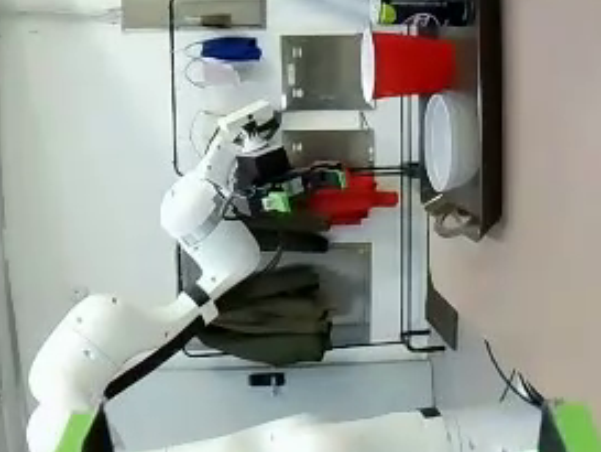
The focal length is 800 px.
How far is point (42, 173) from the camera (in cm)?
466.2
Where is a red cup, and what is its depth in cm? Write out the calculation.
Location: (401, 65)
Edge pixels: (409, 36), (409, 93)
Size in pixels = 93 - 36 = 57 px
True size ~ 6.9 cm
Distance from the camera = focal length * true size / size in pixels = 800 * 6.9 / 57 = 96.8 cm
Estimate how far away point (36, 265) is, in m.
4.719
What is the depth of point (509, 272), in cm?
85.5
